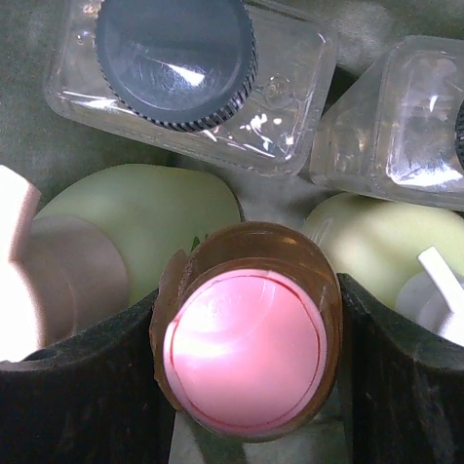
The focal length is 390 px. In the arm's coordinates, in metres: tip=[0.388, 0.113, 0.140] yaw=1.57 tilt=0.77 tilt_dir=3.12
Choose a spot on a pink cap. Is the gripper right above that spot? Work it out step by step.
Pink cap: at (246, 332)
Going straight down, the gripper lands at: (261, 278)
Error right in the image ≈ -0.003 m
Error up in the image ≈ 0.006 m, after correcting for the viewing angle (in raw pixels, the point is below the landing spot)
Image right, in the arm's axes = (cos(yaw), sin(yaw)) = (cos(1.57), sin(1.57)) = (0.001, 1.000)
Image up, in the arm's axes = (-sin(yaw), cos(yaw)) = (-1.000, 0.001)
Move = error right × image right + error up × image up = -0.003 × (0.001, 1.000) + 0.006 × (-1.000, 0.001) = (-0.006, -0.003) m
Target = tip + move = (0.388, 0.113) + (-0.006, -0.003) = (0.382, 0.110) m
Length of the move = √((-0.006)² + (-0.003)²) = 0.007 m
Lined up (within 0.02 m)? 0.007 < 0.02, so yes
